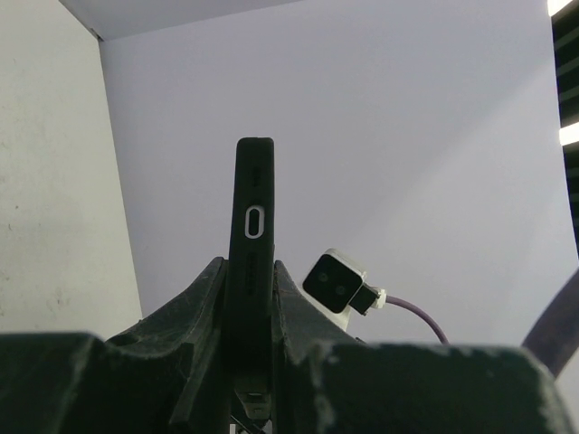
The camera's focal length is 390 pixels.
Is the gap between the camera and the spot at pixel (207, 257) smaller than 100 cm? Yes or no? Yes.
